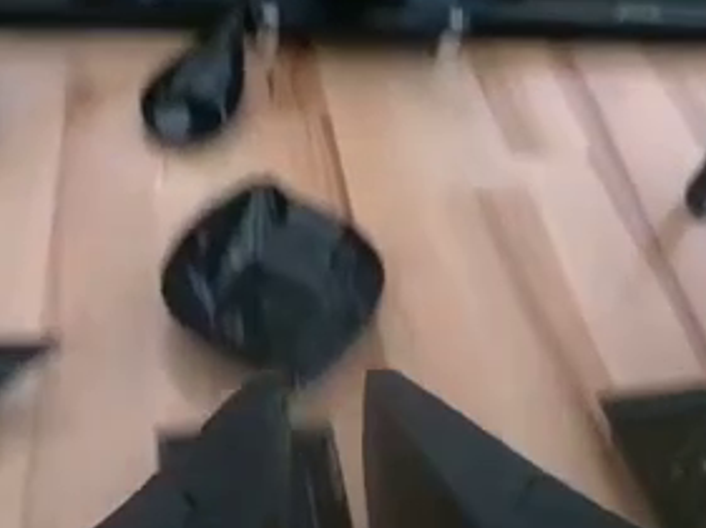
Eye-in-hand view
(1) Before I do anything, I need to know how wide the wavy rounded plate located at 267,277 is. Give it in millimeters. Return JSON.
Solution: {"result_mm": 80}
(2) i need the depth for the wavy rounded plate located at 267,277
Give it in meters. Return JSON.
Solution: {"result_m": 0.322}
